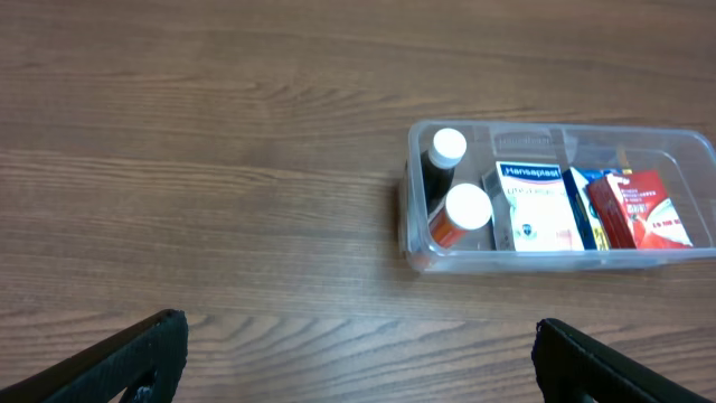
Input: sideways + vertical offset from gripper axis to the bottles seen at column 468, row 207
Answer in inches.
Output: 3.1 in right; 1.8 in down
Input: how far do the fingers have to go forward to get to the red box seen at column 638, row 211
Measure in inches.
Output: around 10.0 in
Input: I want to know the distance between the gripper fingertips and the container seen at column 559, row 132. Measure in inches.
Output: around 13.6 in
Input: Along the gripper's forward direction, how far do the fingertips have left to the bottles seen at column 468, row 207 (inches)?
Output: around 6.4 in
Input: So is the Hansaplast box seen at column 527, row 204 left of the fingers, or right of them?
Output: right
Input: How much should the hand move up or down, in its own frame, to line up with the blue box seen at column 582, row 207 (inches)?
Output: 4.3 in down
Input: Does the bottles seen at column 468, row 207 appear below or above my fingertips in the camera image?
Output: above
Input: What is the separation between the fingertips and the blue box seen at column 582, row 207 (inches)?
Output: around 15.4 in
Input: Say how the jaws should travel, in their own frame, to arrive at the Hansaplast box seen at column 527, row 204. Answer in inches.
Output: 6.9 in right; 3.7 in down; 10.5 in forward
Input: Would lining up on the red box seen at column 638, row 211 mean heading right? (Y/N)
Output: Y
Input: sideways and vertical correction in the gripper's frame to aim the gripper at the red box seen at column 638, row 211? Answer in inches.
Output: 11.1 in right; 3.8 in down
